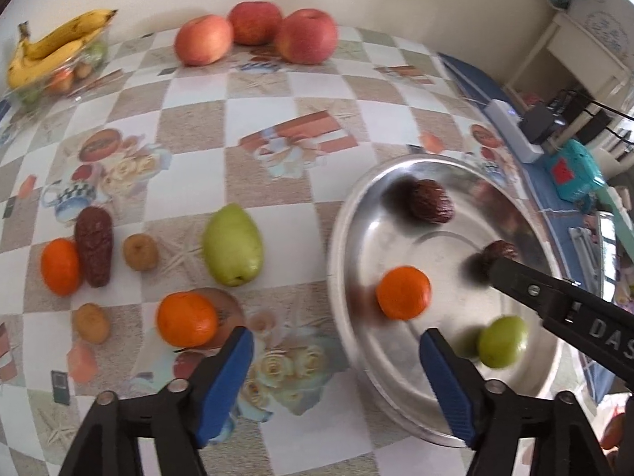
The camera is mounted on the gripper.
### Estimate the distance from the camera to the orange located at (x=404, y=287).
175 mm

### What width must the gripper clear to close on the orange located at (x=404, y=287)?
37 mm

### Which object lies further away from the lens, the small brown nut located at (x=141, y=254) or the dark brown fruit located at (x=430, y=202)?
The dark brown fruit

